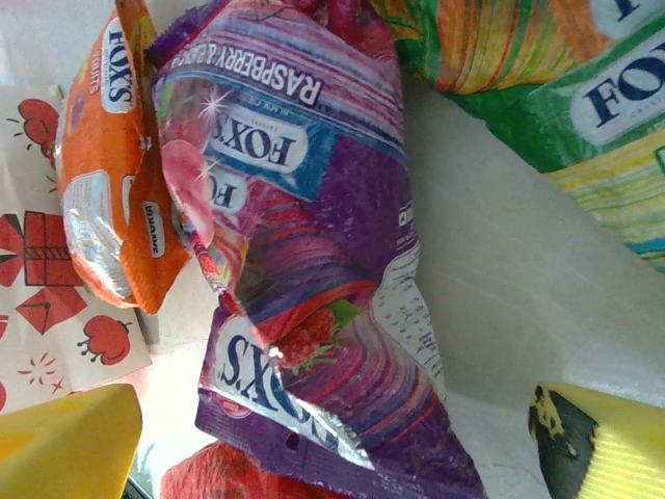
Query: Quick one: is the orange candy pouch located at (128, 252) leftward of the tool tip? Answer yes or no.
Result: Yes.
Query: Is the robot's tool lined up with the glossy purple candy pouch located at (277, 96), allowing 2 inches of error? Answer yes or no.
Result: No.
Query: How far ahead along the tool axis is the glossy purple candy pouch located at (277, 96) from the TCP?
Result: 0.9 inches.
